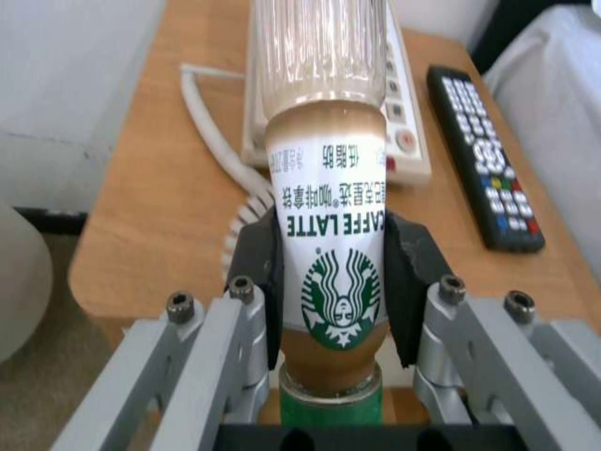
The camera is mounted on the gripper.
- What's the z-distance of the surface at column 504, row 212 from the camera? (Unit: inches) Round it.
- 10 inches, roughly.
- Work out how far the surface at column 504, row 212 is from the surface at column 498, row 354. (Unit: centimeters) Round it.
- My estimate is 24 centimeters.
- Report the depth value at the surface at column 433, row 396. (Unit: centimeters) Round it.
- That's 8 centimeters.
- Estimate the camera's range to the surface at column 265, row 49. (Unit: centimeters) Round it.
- The camera is 11 centimeters from the surface at column 265, row 49.
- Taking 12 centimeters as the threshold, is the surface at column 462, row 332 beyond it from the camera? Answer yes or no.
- no
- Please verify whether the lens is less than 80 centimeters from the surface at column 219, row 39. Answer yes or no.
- yes
